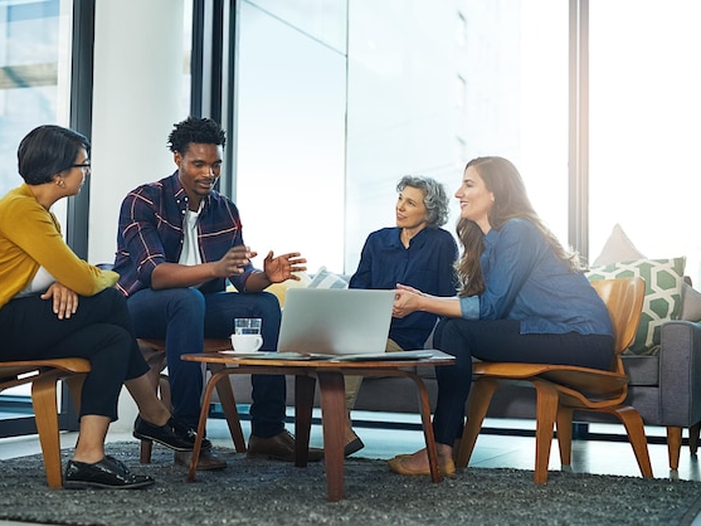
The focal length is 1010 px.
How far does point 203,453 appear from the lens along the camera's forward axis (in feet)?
10.2

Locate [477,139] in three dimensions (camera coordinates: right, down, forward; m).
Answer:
(0.65, -0.63, 5.12)

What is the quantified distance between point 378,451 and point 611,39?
228 centimetres

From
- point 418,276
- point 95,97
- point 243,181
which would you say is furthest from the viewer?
point 243,181

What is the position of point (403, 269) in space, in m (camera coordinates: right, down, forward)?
(0.21, 0.03, 4.02)

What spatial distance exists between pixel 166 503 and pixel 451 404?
0.98 metres

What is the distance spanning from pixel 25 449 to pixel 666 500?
8.15ft

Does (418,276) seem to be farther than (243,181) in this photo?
No

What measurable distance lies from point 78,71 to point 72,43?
0.46 feet

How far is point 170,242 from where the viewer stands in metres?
3.56

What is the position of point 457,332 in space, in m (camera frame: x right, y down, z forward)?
(0.33, 0.22, 3.11)

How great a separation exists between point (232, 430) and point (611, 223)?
216cm

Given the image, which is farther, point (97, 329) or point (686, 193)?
point (686, 193)

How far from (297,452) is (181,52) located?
265 centimetres

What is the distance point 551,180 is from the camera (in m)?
4.89

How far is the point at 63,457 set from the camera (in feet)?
11.3

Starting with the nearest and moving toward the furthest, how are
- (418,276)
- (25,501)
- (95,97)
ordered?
(25,501) < (418,276) < (95,97)

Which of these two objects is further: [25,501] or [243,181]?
[243,181]

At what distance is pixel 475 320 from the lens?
124 inches

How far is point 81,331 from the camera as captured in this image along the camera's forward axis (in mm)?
2850

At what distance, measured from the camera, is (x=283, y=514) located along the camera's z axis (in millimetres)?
2351

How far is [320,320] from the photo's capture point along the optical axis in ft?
8.77

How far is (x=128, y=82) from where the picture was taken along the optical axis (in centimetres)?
488
